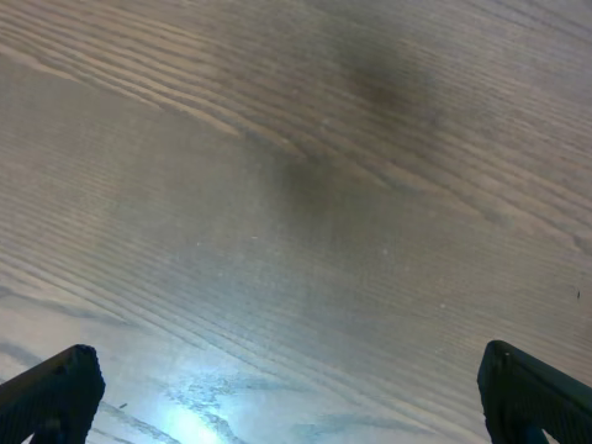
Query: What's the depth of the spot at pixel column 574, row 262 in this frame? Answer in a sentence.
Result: It's about 34.8 cm away.
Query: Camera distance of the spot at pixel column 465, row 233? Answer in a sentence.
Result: It's roughly 34.7 cm from the lens.
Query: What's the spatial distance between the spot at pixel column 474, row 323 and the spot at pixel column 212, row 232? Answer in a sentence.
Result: That's roughly 23.1 cm.
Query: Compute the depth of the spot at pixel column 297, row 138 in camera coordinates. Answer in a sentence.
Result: Its depth is about 35.3 cm.
